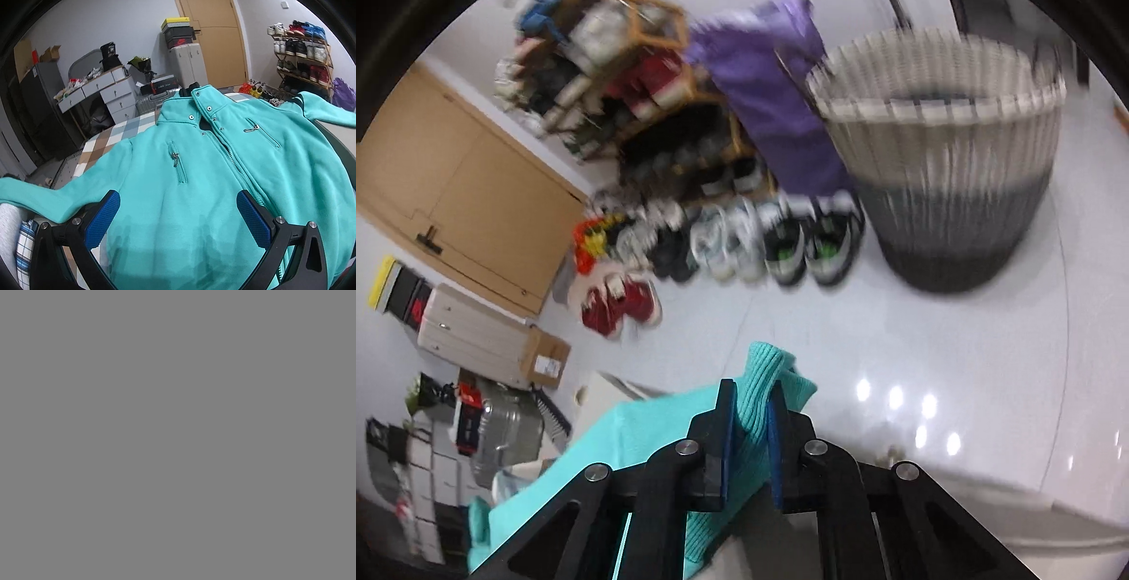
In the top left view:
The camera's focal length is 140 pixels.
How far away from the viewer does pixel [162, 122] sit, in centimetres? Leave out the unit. 32.2
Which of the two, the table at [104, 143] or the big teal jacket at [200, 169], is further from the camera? table
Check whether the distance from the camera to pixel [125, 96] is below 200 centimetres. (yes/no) Yes.
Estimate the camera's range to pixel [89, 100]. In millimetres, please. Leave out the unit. 1417
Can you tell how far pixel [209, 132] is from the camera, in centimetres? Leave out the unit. 25.8
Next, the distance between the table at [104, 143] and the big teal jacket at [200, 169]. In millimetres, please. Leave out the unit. 310
